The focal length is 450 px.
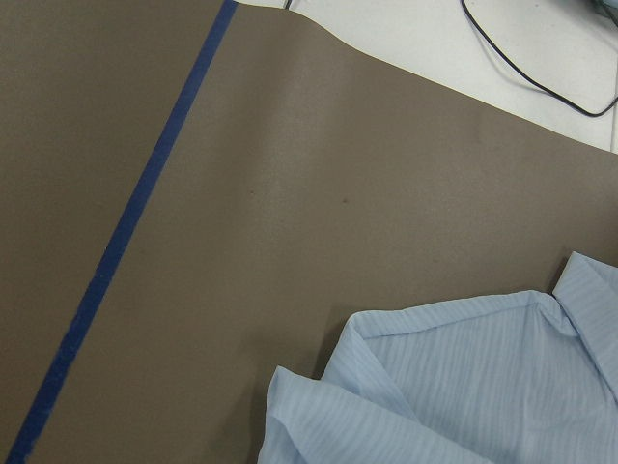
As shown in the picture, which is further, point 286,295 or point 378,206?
point 378,206

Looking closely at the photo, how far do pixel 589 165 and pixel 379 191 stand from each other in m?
0.177

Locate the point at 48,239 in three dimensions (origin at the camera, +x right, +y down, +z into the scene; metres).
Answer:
(-0.146, 0.003, 0.250)

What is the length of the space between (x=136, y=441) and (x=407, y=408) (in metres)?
0.151

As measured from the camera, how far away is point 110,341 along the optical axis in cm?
24.2

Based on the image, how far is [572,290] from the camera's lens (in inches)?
11.97

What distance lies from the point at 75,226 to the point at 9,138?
67 mm

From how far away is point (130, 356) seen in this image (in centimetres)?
24.2

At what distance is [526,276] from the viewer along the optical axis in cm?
30.8

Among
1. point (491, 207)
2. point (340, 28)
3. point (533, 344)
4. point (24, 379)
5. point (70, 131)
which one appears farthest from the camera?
point (340, 28)

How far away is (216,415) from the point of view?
0.243 meters

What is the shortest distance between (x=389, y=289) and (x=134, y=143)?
0.183 metres

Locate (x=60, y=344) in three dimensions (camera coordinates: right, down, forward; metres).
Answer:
(-0.132, 0.058, 0.237)

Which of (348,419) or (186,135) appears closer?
(348,419)

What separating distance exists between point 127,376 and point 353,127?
0.210m

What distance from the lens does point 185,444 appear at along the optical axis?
0.774 ft

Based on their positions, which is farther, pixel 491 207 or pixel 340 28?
pixel 340 28

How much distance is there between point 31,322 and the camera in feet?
0.777

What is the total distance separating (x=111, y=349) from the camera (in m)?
0.241

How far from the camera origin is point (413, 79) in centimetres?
33.5

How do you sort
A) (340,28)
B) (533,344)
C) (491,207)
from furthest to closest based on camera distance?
(340,28), (491,207), (533,344)

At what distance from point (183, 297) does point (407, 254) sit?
142mm

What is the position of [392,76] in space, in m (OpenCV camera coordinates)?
(0.061, -0.117, 0.332)
